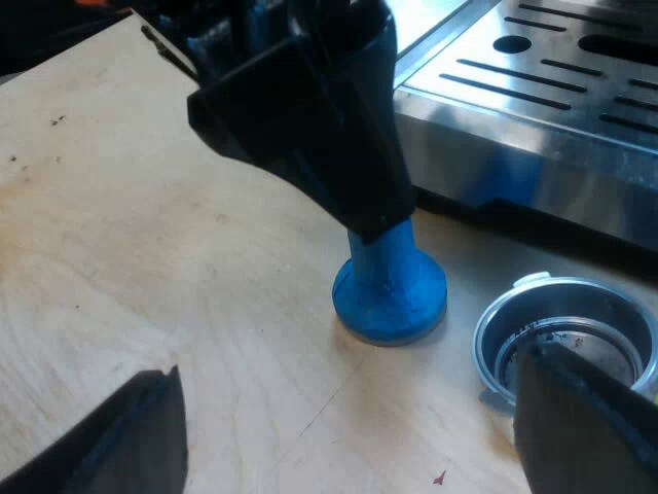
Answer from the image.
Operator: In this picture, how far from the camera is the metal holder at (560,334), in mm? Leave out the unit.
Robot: 236
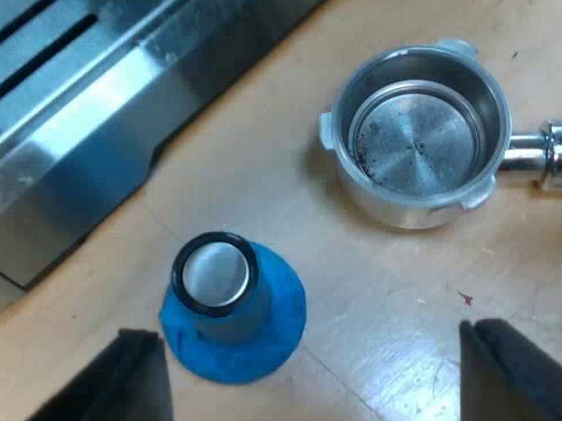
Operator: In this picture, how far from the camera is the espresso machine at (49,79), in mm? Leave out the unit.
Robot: 225
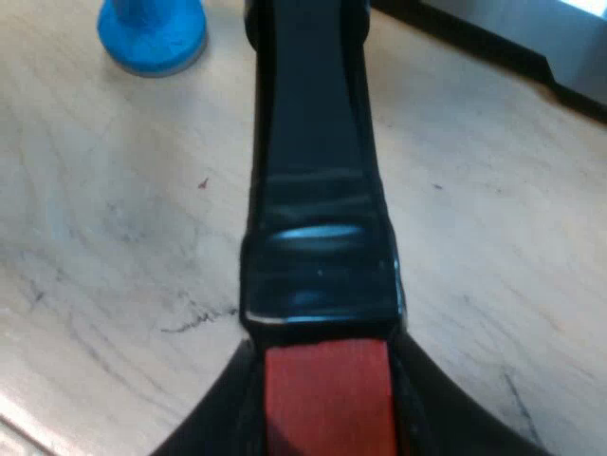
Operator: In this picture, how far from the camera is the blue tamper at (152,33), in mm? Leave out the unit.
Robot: 266
